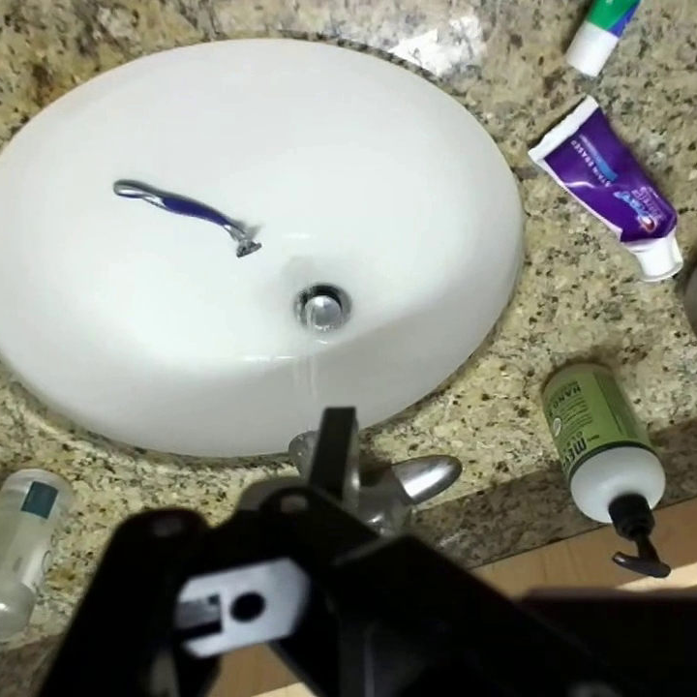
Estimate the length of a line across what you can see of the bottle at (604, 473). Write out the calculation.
Actual size: about 6.6 cm
Opposite edges: (568, 486), (656, 457)
Size in the image = sqrt((656 - 568)^2 + (486 - 457)^2) = 93 px
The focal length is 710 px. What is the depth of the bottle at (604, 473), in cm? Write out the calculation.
Depth = focal length * actual size / size in the image = 710 * 6.6 / 93 = 50.4 cm
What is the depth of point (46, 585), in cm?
69.9
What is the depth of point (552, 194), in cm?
49.6
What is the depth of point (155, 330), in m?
0.608
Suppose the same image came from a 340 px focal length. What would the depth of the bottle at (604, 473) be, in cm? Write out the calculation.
Depth = focal length * actual size / size in the image = 340 * 6.6 / 93 = 24.1 cm
